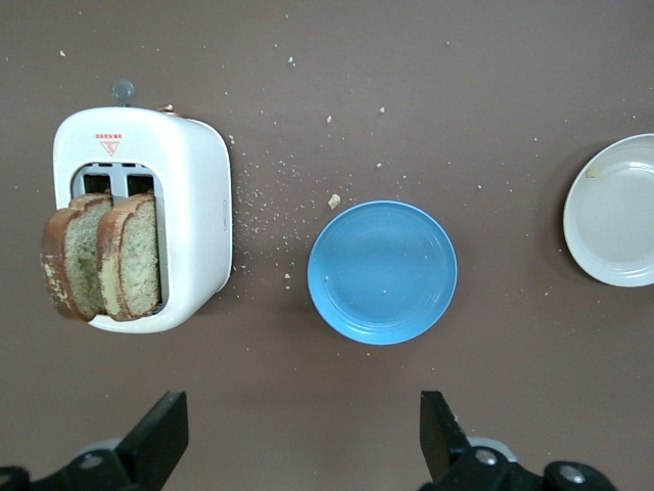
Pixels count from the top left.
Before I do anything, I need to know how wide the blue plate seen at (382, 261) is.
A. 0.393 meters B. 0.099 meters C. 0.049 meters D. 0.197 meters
D
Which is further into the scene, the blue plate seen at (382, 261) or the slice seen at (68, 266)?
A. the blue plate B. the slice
A
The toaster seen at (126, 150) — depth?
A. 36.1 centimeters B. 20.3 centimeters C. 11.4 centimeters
A
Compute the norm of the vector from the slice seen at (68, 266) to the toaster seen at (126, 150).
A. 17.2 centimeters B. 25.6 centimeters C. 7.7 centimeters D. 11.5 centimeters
D
